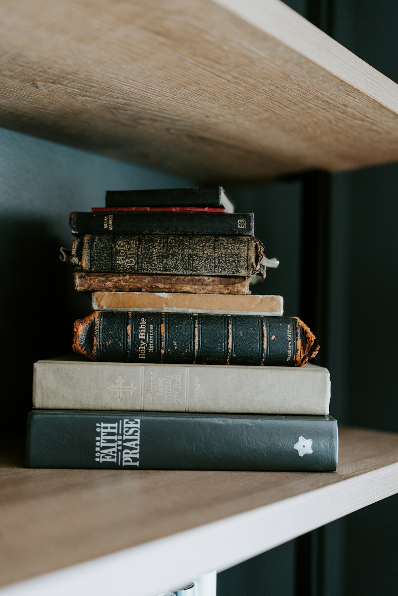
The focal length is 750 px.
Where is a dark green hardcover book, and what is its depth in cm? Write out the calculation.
Pixel: (179, 441)
Edges: (28, 438), (336, 443)
Apparent size = √((336 − 28)² + (443 − 438)²) = 308 px
Actual size ≈ 21.9 cm
Depth = focal length × actual size ÷ apparent size = 750 × 21.9 ÷ 308 = 53.3 cm
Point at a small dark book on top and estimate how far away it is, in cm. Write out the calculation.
Pixel: (162, 223)
Edges: (70, 221), (253, 223)
Apparent size = √((253 − 70)² + (223 − 221)²) = 183 px
Actual size ≈ 14.2 cm
Depth = focal length × actual size ÷ apparent size = 750 × 14.2 ÷ 183 = 58.2 cm
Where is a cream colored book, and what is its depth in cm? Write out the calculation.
Pixel: (181, 388)
Edges: (35, 383), (328, 390)
Apparent size = √((328 − 35)² + (390 − 383)²) = 293 px
Actual size ≈ 21.2 cm
Depth = focal length × actual size ÷ apparent size = 750 × 21.2 ÷ 293 = 54.3 cm
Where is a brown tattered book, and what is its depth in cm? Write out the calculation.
Pixel: (188, 302)
Edges: (91, 300), (283, 306)
Apparent size = √((283 − 91)² + (306 − 300)²) = 192 px
Actual size ≈ 14.8 cm
Depth = focal length × actual size ÷ apparent size = 750 × 14.8 ÷ 192 = 57.8 cm
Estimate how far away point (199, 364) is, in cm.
56.2
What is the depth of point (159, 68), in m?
0.508
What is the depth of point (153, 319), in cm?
56.1
